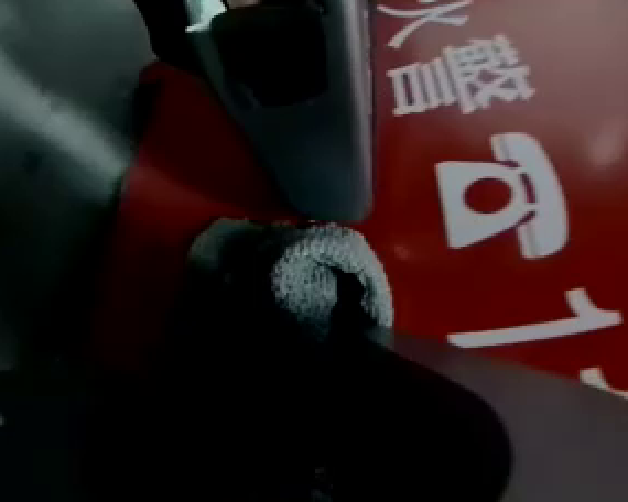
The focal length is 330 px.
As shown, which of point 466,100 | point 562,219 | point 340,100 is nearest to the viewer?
point 340,100

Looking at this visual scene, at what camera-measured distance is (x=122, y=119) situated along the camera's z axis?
0.23 meters

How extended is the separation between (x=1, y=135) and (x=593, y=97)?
0.30 meters

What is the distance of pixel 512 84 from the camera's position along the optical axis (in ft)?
0.36

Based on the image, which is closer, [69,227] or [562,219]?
[562,219]

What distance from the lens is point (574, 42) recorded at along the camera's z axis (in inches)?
3.99

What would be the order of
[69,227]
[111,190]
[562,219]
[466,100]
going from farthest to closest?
1. [111,190]
2. [69,227]
3. [466,100]
4. [562,219]

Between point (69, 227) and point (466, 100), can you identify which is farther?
point (69, 227)

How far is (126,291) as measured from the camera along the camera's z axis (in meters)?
0.17

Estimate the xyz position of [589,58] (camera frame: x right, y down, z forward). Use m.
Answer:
(0.114, -0.070, 0.098)

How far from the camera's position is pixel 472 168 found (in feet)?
0.37

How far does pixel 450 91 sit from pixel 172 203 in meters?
0.15

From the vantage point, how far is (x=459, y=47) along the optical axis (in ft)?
0.41

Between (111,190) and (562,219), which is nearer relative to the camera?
(562,219)

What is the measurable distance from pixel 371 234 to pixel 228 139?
9.5 cm

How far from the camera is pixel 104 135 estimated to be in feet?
0.71

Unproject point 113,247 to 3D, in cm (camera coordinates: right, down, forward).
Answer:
(-11.6, 0.3, 18.1)

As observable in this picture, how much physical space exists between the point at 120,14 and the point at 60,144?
0.14m

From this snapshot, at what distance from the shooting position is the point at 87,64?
0.20 meters

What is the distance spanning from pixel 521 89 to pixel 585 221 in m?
0.06

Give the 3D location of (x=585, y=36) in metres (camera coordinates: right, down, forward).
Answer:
(0.119, -0.083, 0.099)

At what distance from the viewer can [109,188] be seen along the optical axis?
221 mm

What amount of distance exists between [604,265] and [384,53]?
129 mm
